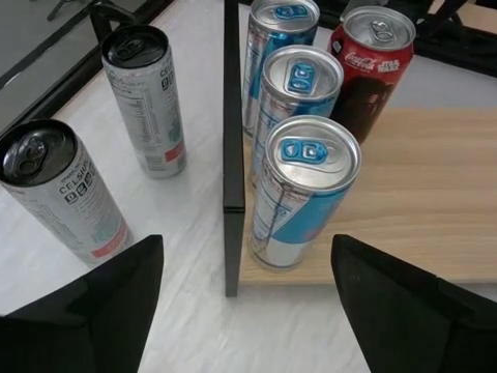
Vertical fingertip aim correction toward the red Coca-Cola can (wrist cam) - up
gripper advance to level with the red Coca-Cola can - 17 centimetres
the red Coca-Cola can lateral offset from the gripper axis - right: 11 centimetres
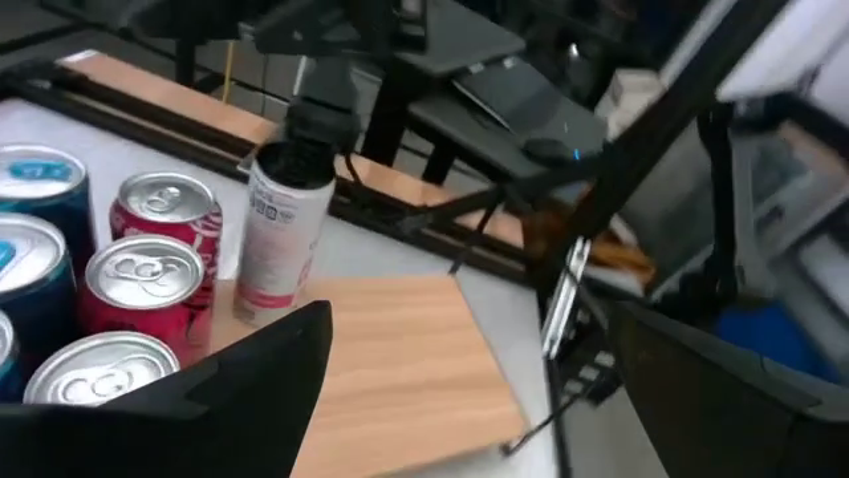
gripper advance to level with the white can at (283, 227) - 19 centimetres
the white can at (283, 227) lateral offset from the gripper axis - left: 11 centimetres
